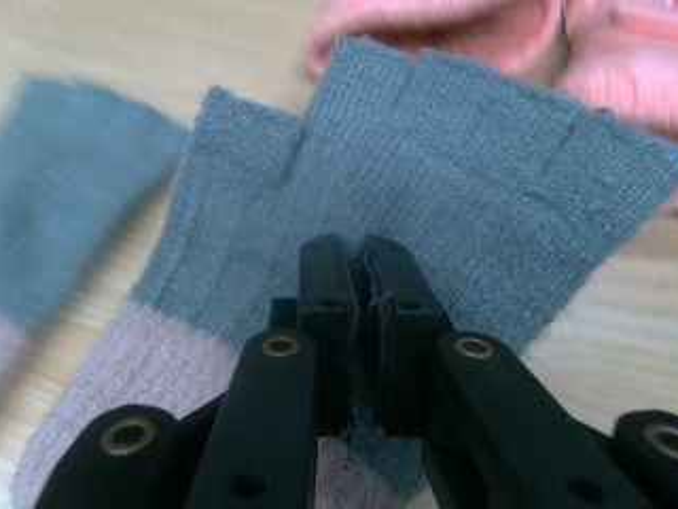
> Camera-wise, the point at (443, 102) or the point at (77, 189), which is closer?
The nearer one is the point at (443, 102).
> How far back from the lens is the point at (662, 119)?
It's about 6.4 in away.
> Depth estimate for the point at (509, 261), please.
About 4.1 in.
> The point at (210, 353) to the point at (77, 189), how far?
Looks like 3.9 in.
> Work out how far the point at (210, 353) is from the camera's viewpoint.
It's roughly 5.0 in from the lens.
